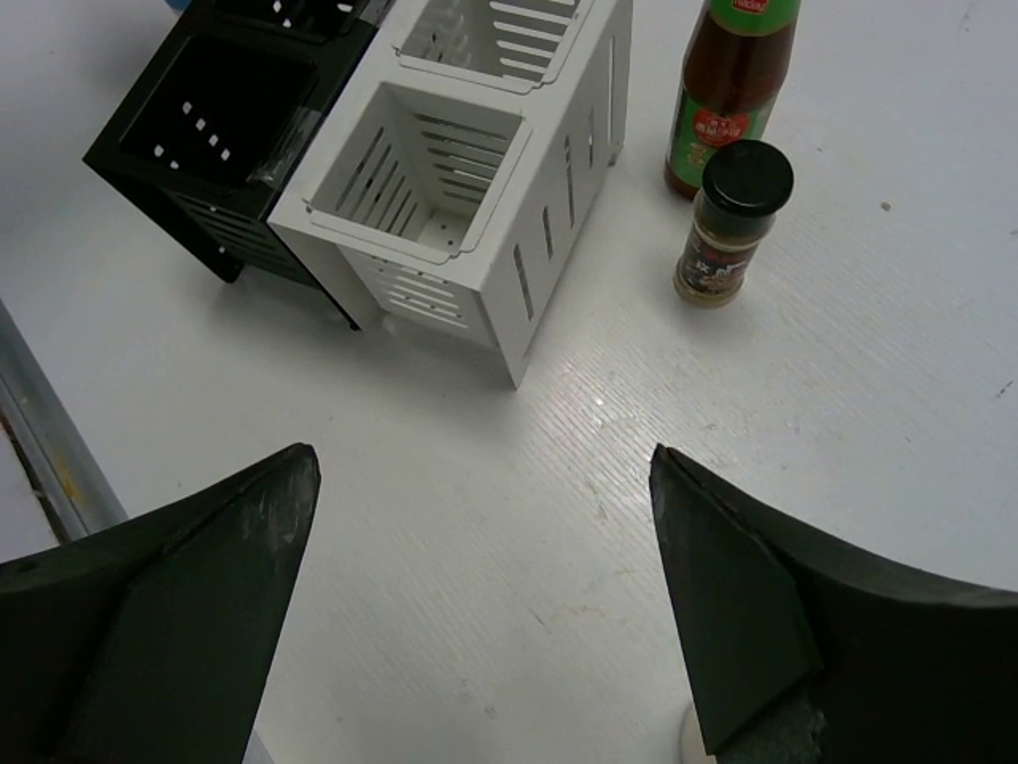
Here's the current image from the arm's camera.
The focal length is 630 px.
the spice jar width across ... 3.6 centimeters.
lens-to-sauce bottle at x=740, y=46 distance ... 28.9 centimeters.
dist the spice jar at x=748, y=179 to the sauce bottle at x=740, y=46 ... 6.5 centimeters.
